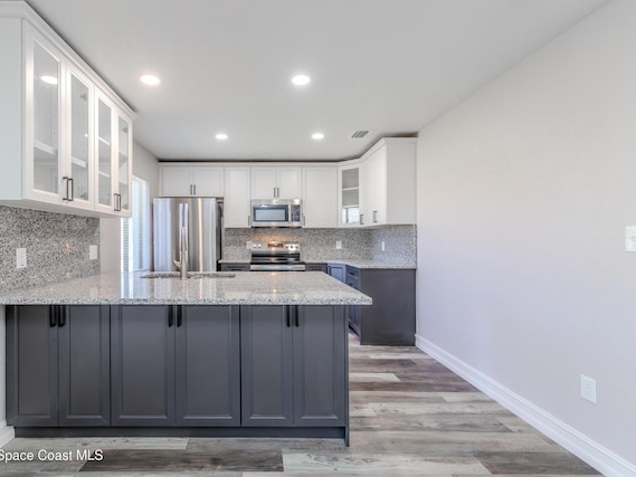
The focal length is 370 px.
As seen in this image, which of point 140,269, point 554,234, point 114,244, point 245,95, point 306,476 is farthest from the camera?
point 140,269

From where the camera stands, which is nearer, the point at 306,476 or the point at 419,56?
the point at 306,476

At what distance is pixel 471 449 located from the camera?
2.06 m

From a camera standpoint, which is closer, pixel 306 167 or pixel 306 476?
pixel 306 476

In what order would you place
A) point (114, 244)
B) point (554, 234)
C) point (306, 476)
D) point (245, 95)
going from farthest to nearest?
point (114, 244)
point (245, 95)
point (554, 234)
point (306, 476)

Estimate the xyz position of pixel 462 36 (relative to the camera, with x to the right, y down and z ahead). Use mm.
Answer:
(812, -1142, 2085)

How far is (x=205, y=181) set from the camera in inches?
197

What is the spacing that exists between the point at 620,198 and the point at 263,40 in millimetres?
2010

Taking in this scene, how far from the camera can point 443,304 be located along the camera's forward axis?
11.4ft

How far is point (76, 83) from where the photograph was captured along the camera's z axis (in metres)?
2.18

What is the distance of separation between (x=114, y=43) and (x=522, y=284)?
291 centimetres

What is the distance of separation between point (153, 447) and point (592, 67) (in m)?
3.10

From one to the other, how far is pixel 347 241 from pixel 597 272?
376 centimetres

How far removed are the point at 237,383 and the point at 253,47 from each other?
77.3 inches

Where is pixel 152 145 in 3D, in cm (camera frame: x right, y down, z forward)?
(-196, -110, 427)

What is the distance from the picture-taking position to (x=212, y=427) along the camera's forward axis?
2100mm

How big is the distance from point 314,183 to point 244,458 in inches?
150

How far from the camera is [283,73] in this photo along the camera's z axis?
8.15 ft

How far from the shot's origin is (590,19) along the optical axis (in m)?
1.93

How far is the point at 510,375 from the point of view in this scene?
2554 mm

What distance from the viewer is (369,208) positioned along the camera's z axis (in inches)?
180

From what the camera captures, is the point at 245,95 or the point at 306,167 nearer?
the point at 245,95

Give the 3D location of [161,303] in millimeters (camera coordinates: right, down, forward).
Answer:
(-800, 331, 1845)
